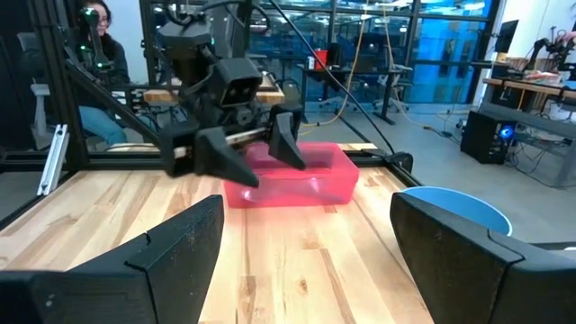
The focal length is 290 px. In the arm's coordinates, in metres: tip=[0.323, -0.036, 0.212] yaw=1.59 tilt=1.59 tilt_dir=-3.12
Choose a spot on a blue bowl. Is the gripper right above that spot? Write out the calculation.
Blue bowl: at (459, 202)
Going straight down, the gripper lands: below the picture
Gap right in the picture ~ 0.263 m
Gap up in the picture ~ 0.317 m
Picture right, in the arm's axes = (cos(yaw), sin(yaw)) = (cos(1.59), sin(1.59)) = (-0.019, 1.000)
Picture up, in the arm's axes = (-sin(yaw), cos(yaw)) = (-1.000, -0.019)
Move = gap right * picture right + gap up * picture up = 0.263 * (-0.019, 1.000) + 0.317 * (-1.000, -0.019) = (-0.322, 0.257) m
Goal = tip + move = (0.323, -0.036) + (-0.322, 0.257) = (0.001, 0.221) m
Length of the move = sqrt((-0.322)**2 + 0.257**2) = 0.412 m
Lined up (within 0.02 m)? 0.412 >= 0.02, so no
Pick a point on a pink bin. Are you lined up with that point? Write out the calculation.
Pink bin: at (320, 185)
Going straight down, the gripper lands: below the picture
Gap right in the picture ~ 0.051 m
Gap up in the picture ~ 0.396 m
Picture right, in the arm's axes = (cos(yaw), sin(yaw)) = (cos(1.59), sin(1.59)) = (-0.019, 1.000)
Picture up, in the arm's axes = (-sin(yaw), cos(yaw)) = (-1.000, -0.019)
Move = gap right * picture right + gap up * picture up = 0.051 * (-0.019, 1.000) + 0.396 * (-1.000, -0.019) = (-0.397, 0.043) m
Goal = tip + move = (0.323, -0.036) + (-0.397, 0.043) = (-0.074, 0.007) m
Length of the move = sqrt((-0.397)**2 + 0.043**2) = 0.399 m
Lined up (within 0.02 m)? 0.399 >= 0.02, so no
